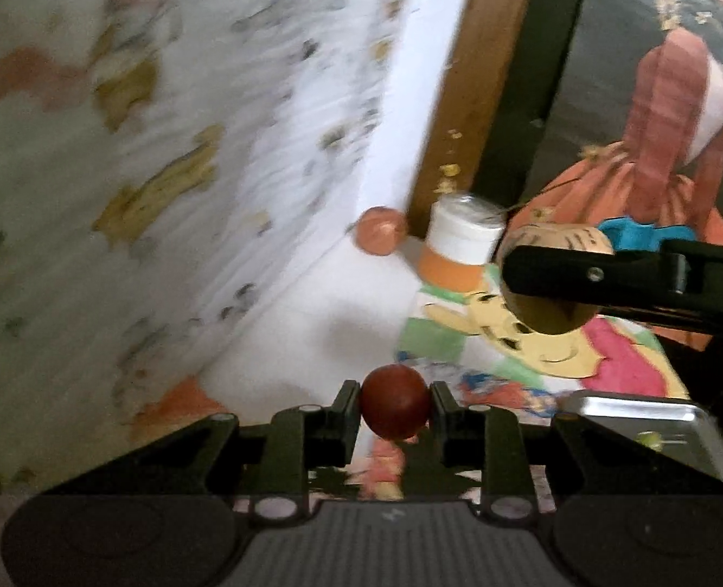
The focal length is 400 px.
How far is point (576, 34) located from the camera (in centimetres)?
53.7

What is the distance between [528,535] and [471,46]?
1.761 ft

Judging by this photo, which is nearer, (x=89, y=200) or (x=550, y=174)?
(x=89, y=200)

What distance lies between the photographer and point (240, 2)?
0.121 m

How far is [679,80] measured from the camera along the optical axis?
19.71 inches

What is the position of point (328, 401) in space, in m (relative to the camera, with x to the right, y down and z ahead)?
(-0.024, 0.078, 0.282)

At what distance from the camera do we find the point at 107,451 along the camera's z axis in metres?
0.151

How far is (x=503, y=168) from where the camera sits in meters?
0.694

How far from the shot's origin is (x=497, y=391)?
329 millimetres

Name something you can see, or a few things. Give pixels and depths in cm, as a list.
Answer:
- orange-brown round fruit (381, 231): 49.1 cm
- metal tray (645, 422): 30.9 cm
- small dark red round fruit (392, 406): 13.9 cm

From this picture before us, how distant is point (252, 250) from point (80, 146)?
6.48 inches

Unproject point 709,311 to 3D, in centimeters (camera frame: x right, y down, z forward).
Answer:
(9.9, 0.5, 8.3)

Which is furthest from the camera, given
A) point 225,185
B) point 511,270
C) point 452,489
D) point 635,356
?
point 635,356

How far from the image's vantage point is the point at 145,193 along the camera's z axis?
12.7 centimetres

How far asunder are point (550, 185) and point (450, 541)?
0.754 metres

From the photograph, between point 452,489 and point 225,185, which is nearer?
point 225,185

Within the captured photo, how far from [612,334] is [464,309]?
22.9 cm

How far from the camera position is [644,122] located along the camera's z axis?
56.5cm
